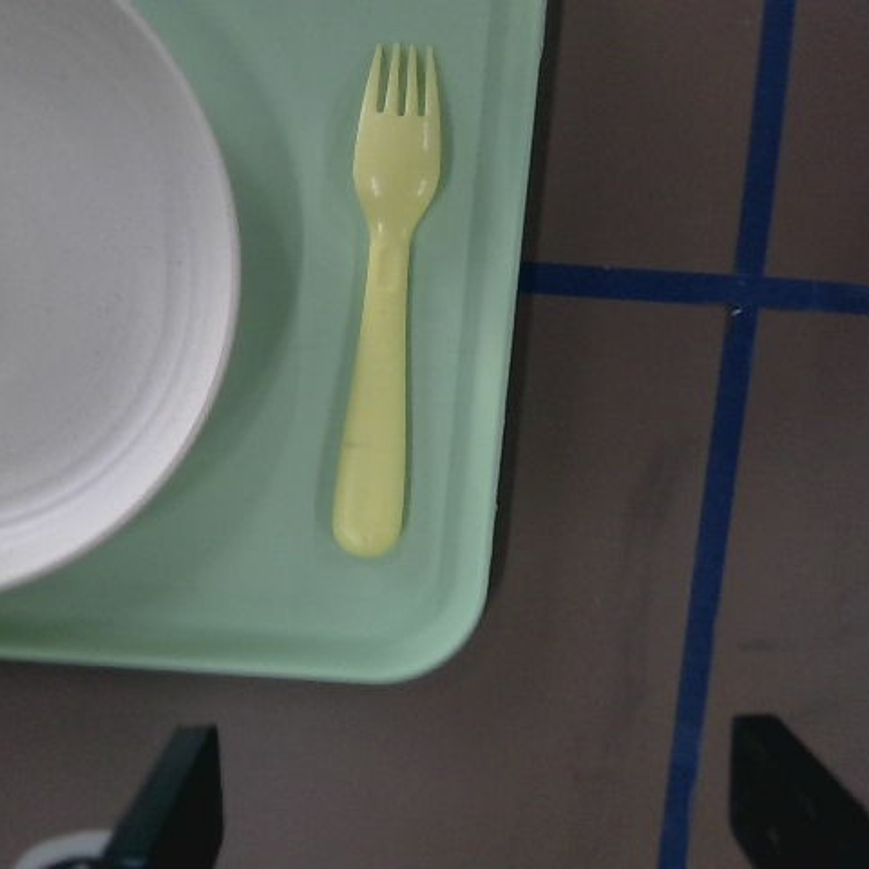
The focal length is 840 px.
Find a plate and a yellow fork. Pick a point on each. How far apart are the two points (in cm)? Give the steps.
Plate: pixel (67, 243), depth ≈ 26.1 cm
Yellow fork: pixel (397, 140), depth ≈ 25.4 cm
Offset across the image ≈ 10.7 cm
Depth offset = 26.1 − 25.4 = 0.7 cm
Distance = √(offset across the image² + depth offset²) = √(10.7² + 0.7²) = 10.7 cm
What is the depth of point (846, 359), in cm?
27.0
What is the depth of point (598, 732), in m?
0.284
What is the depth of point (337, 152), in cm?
26.1
